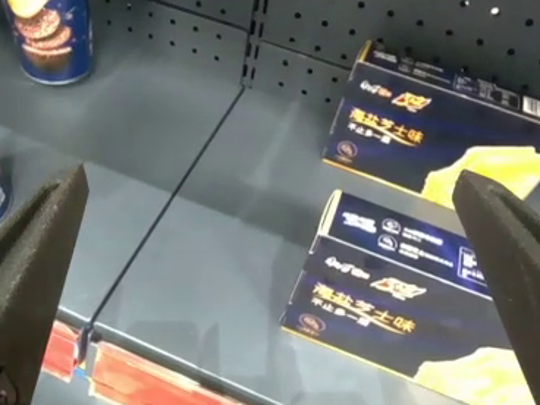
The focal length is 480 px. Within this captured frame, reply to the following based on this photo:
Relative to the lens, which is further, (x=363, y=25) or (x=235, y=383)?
(x=363, y=25)

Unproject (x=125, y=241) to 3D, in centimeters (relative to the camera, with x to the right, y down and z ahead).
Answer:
(-10.7, 2.9, 35.2)

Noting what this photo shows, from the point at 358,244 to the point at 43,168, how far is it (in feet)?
0.868

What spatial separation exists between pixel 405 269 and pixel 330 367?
0.104m

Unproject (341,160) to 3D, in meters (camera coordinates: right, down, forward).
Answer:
(0.066, -0.039, 0.454)

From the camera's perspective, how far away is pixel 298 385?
1.034ft

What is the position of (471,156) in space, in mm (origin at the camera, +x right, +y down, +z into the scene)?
(173, -40, 425)

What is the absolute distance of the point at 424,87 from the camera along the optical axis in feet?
1.272

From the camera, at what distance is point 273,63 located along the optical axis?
0.478 meters

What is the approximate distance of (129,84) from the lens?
46.1 centimetres

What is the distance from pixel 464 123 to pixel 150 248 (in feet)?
0.891

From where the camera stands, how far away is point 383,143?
43.1 centimetres

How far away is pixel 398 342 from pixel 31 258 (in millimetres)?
264

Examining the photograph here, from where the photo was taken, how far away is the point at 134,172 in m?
0.394

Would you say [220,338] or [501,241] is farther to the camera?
[220,338]

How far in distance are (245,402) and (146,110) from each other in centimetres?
27.2

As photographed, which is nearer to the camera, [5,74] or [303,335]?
[303,335]

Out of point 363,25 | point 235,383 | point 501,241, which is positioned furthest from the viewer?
point 363,25

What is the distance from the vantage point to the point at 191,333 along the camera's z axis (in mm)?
321

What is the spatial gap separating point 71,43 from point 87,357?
0.262m

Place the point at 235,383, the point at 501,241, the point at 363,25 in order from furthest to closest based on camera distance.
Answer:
the point at 363,25
the point at 235,383
the point at 501,241

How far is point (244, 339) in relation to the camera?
32.6 cm

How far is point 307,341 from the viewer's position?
0.334 meters
